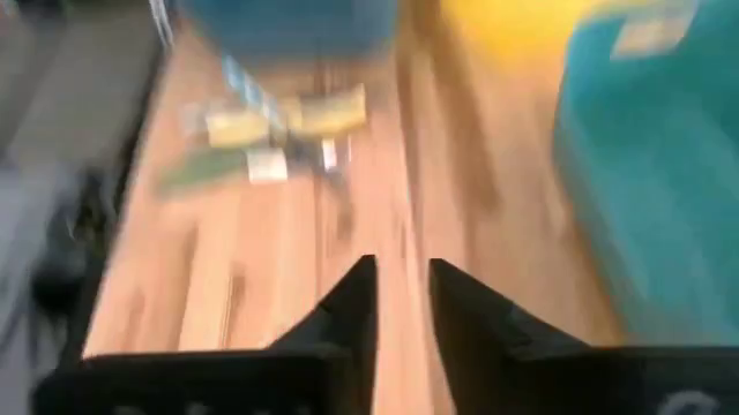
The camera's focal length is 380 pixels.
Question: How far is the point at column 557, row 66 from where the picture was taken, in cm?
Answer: 41.0 cm

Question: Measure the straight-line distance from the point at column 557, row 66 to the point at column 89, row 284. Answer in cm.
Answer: 53.3 cm

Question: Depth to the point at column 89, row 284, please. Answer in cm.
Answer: 35.8 cm

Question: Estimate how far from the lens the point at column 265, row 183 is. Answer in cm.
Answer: 39.0 cm

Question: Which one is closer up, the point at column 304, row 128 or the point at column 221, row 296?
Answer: The point at column 221, row 296

